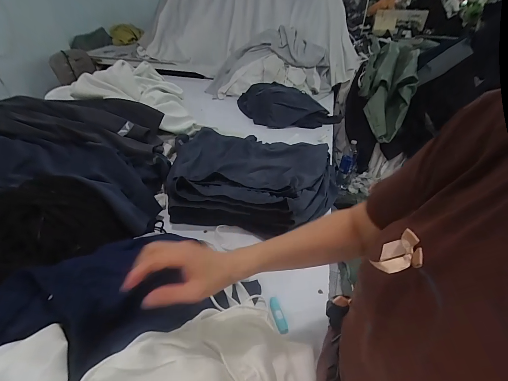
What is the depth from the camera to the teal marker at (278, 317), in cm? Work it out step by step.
Edges: (271, 297), (285, 333)
Physical span parallel to the image plane ≈ 7.8 cm
Span in the image = √((285 - 271)² + (333 - 297)²) = 39 px
Focal length ≈ 260 px
Distance from the camera = focal length × physical span / span in the image = 260 × 7.8 / 39 = 52.0 cm
